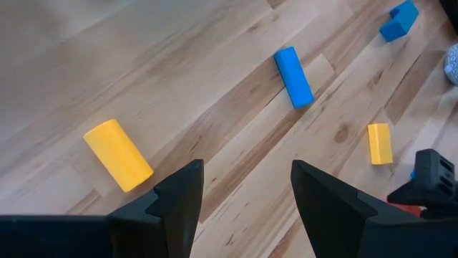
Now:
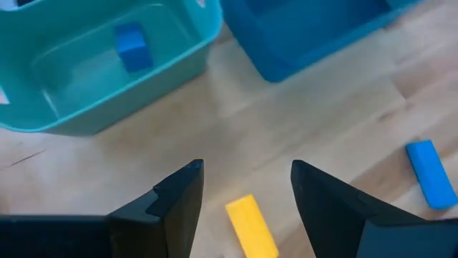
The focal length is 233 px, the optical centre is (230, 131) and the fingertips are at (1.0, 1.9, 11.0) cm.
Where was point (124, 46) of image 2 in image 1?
out of view
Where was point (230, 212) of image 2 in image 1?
[90, 142]
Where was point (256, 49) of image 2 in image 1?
out of view
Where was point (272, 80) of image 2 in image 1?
out of view
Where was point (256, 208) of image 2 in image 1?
[120, 133]
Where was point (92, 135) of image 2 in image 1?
out of view
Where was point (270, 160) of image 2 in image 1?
[133, 84]
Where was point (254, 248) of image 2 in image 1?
[123, 176]
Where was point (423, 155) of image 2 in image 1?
[287, 62]
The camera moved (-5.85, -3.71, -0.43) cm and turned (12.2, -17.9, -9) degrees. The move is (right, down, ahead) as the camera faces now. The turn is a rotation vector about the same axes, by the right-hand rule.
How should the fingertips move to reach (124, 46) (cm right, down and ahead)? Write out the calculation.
Match in image 1: out of view, so can't triangulate
Estimated depth ≈ 24.5 cm
Right of the camera = (x − centre x) × depth ÷ focal length = (124 − 230) × 24.5 ÷ 233 = -11.1 cm
Down from the camera = (y − centre y) × depth ÷ focal length = (46 − 131) × 24.5 ÷ 233 = -8.9 cm
From the fingertips = (right, down, depth) − fingertips = (-11.1, -8.9, 24.5) − (1.0, 1.9, 11.0) = (-12.1, -10.8, 13.5) cm
Would closing now pinch that exact spot? no
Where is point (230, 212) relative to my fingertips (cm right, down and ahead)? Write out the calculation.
Match in image 1: (90, 142)
Lens distortion: small
Without the rotation = (90, 142) rotated by (-12.2, 17.9, 9) degrees = (170, 174)
Disparity in x = 170 − 230 = -60 px
Pixels from centre = 170 − 230 = -60 px
Depth = (focal length × move right − pixels from centre × move ahead) ÷ disparity = (233 × (-5.85) − (-60) × (-0.43)) ÷ (-60) = (-1363.05 − 25.8) ÷ (-60) = -1388.85 ÷ (-60) = 23.1 cm
Right of the camera = (x − centre x) × depth ÷ focal length = (230 − 230) × 23.1 ÷ 233 = 0.0 cm
Down from the camera = (y − centre y) × depth ÷ focal length = (212 − 131) × 23.1 ÷ 233 = 8.0 cm
From the fingertips = (right, down, depth) − fingertips = (0.0, 8.0, 23.1) − (1.0, 1.9, 11.0) = (-1.0, 6.1, 12.1) cm
Would closing now pinch that exact spot? no
